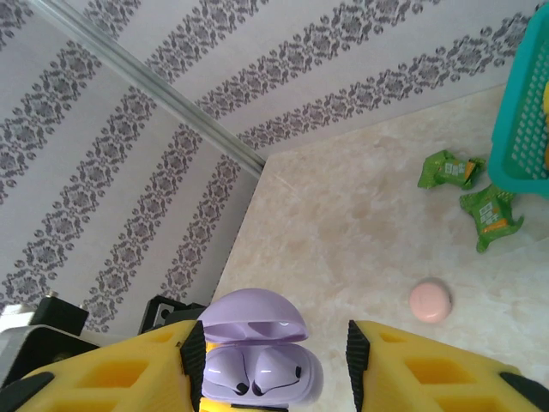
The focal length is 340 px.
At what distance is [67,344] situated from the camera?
15.2cm

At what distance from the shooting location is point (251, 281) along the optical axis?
27.79 inches

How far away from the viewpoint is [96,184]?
686 millimetres

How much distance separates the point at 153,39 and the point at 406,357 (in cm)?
75.3

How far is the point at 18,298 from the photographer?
587 mm

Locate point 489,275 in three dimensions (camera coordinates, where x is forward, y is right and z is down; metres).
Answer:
(0.392, 0.252, 0.078)

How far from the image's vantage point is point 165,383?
2.48 inches

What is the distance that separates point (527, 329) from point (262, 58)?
22.30 inches

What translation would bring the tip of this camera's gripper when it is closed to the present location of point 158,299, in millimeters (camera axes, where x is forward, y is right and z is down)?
(120, -75, 21)

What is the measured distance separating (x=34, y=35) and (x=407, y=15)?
666mm

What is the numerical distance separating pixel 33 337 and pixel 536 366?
0.412 m

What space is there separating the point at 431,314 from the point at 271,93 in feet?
1.673

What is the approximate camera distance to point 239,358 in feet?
0.416

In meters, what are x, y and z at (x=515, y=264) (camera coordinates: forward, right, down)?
(0.378, 0.273, 0.062)

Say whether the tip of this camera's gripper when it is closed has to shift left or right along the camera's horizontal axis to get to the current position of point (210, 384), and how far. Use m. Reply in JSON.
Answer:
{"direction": "left", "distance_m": 0.026}

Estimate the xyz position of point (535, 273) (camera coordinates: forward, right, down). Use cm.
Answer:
(36.1, 28.2, 6.9)

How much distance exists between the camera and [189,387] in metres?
0.079

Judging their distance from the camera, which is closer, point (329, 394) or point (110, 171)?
point (329, 394)

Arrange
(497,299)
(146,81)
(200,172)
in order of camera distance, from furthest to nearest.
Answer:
(200,172)
(146,81)
(497,299)

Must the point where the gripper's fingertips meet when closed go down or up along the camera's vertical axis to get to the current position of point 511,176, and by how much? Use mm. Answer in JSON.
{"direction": "up", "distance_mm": 68}

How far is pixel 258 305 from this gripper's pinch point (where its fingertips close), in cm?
3.2

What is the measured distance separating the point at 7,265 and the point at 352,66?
688 millimetres

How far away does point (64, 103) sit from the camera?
0.659 meters

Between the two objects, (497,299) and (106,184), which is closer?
(497,299)

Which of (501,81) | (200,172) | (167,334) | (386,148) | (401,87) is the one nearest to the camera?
(167,334)

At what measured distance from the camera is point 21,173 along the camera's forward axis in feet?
1.980
